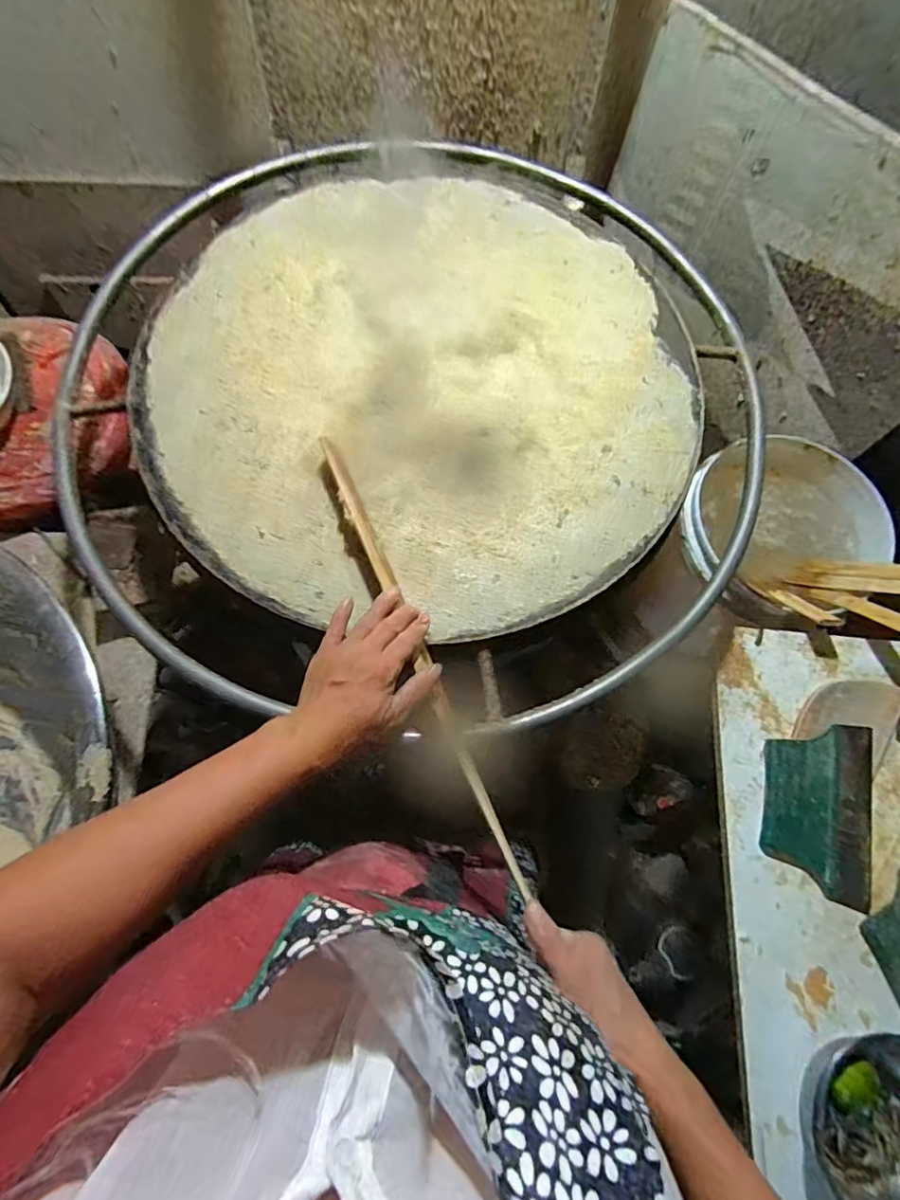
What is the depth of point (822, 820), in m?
0.620
